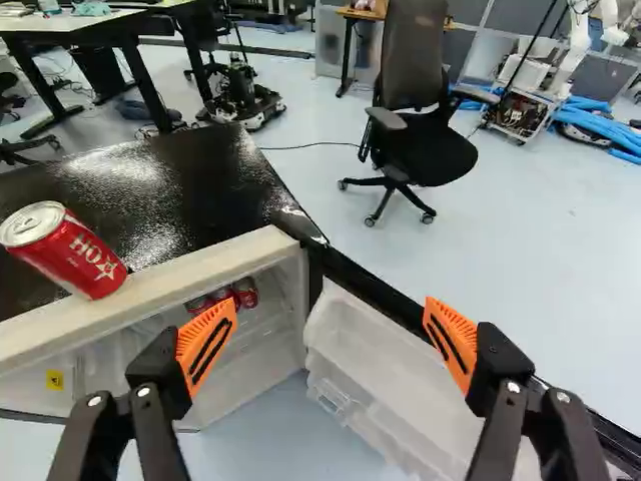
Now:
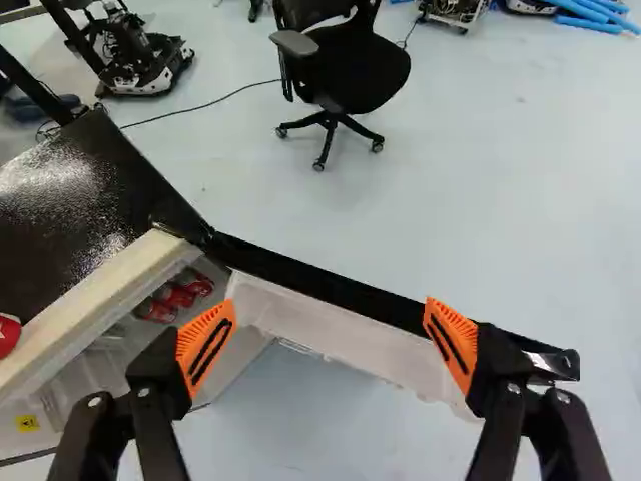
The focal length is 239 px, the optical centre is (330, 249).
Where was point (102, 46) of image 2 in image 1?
[216, 83]
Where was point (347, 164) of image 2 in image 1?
[396, 227]
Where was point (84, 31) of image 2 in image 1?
[204, 68]
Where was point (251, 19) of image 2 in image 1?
[337, 95]
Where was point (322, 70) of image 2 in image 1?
[399, 144]
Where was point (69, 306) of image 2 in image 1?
[179, 269]
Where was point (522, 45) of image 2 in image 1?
[575, 166]
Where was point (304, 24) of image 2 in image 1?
[394, 106]
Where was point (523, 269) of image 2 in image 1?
[567, 381]
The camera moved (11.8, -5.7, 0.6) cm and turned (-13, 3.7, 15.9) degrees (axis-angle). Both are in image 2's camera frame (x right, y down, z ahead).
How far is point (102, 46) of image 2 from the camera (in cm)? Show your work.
Match in image 1: (216, 83)
Lens distortion: too large to triangulate
Depth by eye ≈ 192.4 cm
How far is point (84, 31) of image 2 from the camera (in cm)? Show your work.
Match in image 1: (204, 68)
Lens distortion: too large to triangulate
Depth by eye ≈ 187.0 cm
